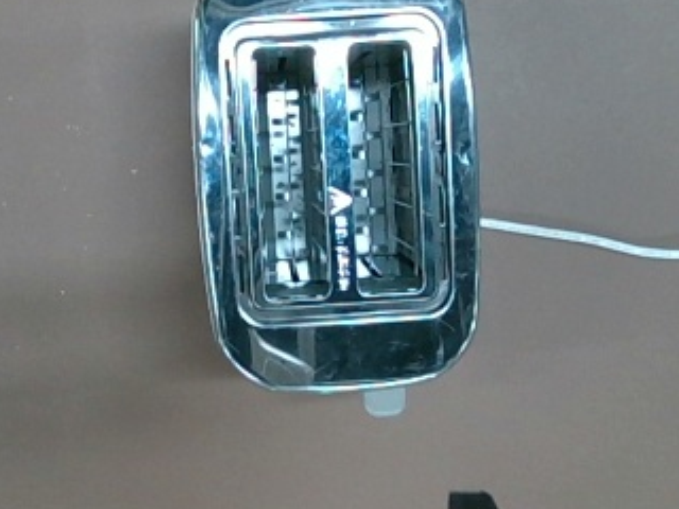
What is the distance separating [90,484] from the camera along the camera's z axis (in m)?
0.645

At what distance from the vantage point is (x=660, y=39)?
2.086 feet

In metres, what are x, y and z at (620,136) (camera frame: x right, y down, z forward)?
(0.213, -0.091, 0.643)

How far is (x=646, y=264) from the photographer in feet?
2.160

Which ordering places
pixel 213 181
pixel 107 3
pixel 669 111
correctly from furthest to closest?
pixel 669 111 > pixel 107 3 > pixel 213 181

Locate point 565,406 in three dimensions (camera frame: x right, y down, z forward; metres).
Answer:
(0.175, 0.118, 0.669)

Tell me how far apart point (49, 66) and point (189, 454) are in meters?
0.321

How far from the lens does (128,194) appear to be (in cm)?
61.7

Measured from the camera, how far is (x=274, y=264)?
18.40 inches

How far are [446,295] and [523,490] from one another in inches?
10.94

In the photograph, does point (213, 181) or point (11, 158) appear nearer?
point (213, 181)

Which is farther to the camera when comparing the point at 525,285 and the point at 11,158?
the point at 525,285

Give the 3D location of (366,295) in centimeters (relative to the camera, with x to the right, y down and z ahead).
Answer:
(1.4, 2.3, 46.4)

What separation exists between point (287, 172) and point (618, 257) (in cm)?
30.8

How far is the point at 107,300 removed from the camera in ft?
2.054

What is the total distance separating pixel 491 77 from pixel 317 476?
13.31 inches

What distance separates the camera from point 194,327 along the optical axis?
63.5 cm

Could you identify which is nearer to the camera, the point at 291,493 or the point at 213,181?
the point at 213,181

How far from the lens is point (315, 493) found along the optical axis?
662 mm

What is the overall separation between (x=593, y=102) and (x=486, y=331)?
193mm

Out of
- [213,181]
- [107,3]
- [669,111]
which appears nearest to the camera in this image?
[213,181]

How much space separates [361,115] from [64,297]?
29.0 centimetres

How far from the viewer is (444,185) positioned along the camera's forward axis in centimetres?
45.8
